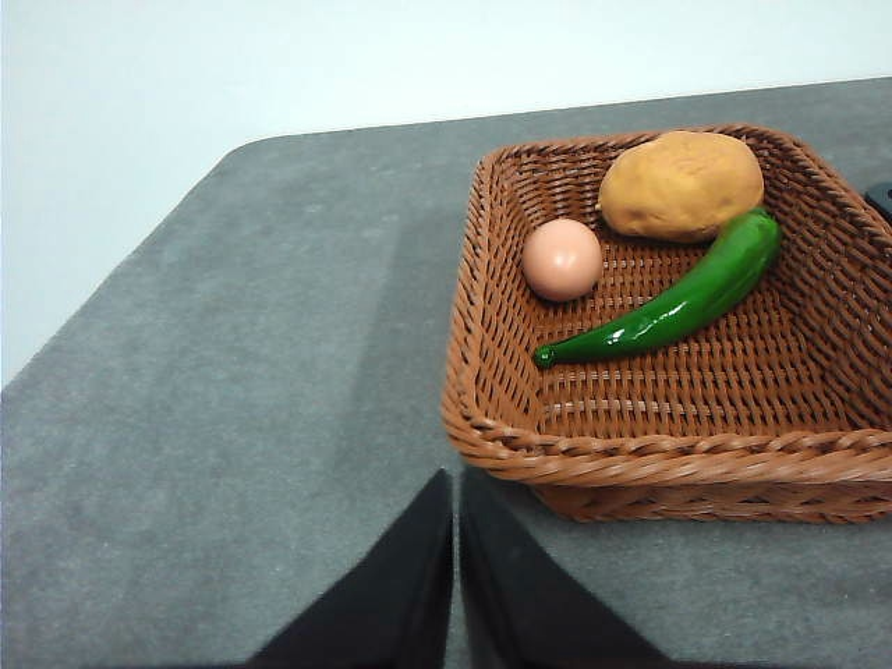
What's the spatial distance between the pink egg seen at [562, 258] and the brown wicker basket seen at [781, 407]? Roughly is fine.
12 cm.
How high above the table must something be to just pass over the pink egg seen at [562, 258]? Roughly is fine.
5 cm.
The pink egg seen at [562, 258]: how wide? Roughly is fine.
5 cm.
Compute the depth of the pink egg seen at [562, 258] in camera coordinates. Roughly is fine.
33 cm.
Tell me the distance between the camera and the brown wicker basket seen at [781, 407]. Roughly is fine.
28 cm.
